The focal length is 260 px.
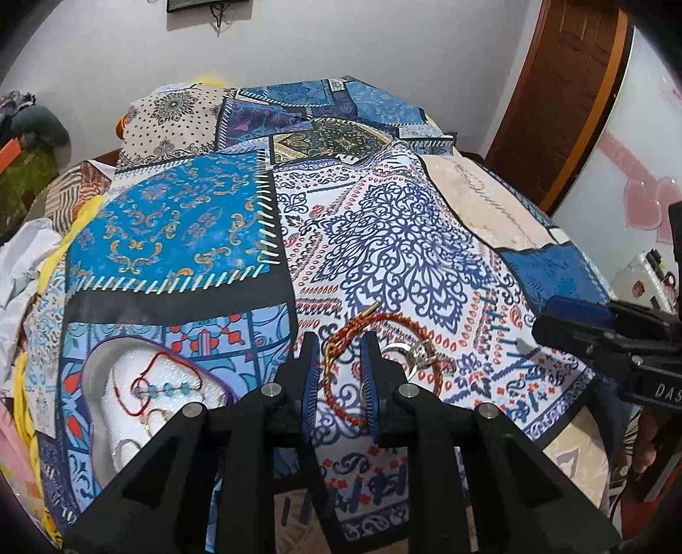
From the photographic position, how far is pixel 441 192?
24.4cm

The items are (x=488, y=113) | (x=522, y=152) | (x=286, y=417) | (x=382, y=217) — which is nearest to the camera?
(x=286, y=417)

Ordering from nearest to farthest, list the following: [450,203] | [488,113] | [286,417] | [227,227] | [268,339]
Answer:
[286,417], [268,339], [227,227], [450,203], [488,113]

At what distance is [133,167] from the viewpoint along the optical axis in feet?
1.150

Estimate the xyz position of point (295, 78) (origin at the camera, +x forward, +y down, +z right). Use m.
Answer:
(1.085, -1.038, -0.245)

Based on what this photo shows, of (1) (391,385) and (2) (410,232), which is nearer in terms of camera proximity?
(1) (391,385)

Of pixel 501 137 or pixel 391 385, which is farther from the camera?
pixel 501 137

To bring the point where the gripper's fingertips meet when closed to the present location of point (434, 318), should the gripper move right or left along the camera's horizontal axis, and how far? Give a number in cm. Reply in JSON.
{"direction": "right", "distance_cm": 5.3}

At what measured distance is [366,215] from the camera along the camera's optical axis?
0.631 feet

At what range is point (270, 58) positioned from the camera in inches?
37.10

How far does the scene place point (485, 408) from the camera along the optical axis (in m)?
0.064

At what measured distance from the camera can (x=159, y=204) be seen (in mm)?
213

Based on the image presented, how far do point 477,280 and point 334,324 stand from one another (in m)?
0.101

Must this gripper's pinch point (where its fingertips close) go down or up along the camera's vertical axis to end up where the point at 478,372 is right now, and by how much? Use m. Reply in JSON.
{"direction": "down", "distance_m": 0.018}

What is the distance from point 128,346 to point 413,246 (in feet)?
0.627

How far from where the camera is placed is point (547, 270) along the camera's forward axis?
0.650 ft

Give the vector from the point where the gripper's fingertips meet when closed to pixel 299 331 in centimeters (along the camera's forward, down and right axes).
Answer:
(2.0, -0.2, -2.5)

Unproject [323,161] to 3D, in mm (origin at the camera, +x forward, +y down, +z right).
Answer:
(277, -129, -21)

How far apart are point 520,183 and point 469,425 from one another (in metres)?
2.054

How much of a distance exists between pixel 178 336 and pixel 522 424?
0.214 meters

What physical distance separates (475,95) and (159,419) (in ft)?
7.263

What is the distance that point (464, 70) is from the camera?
1.232 m

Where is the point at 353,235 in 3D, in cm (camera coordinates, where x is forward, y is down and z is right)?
(18.4, -2.8, 0.8)

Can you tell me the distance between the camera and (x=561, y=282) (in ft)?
0.598

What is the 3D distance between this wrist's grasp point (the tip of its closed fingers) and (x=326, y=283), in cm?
4.5

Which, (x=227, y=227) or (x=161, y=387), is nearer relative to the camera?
(x=161, y=387)

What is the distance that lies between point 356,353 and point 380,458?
5.2 cm
